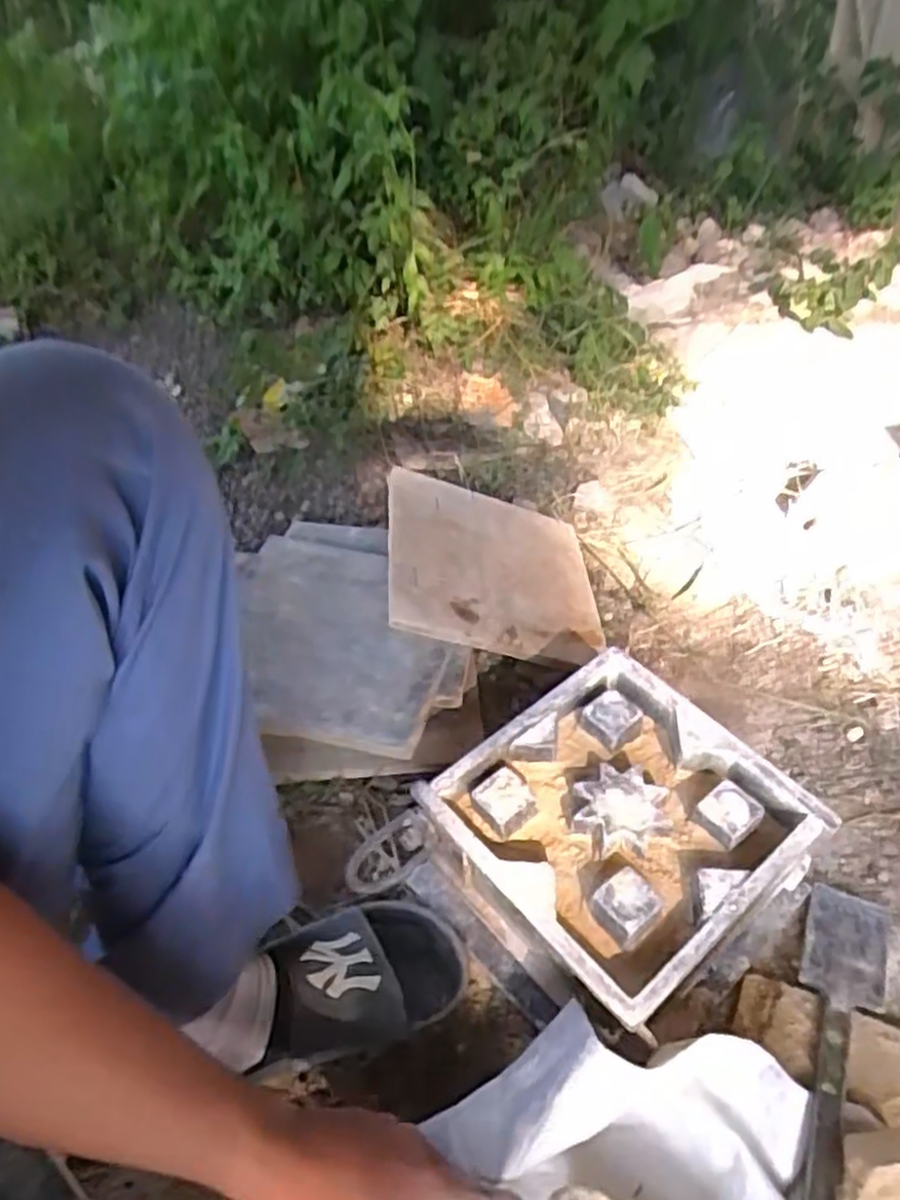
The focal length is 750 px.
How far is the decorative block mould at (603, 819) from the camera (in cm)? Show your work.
Opposite edges: (505, 953), (728, 730)
Actual size ~ 24.9 cm
Apparent size = sqrt((728 - 505)**2 + (953 - 730)**2) = 315 px
Depth = focal length * actual size / apparent size = 750 * 24.9 / 315 = 59.3 cm
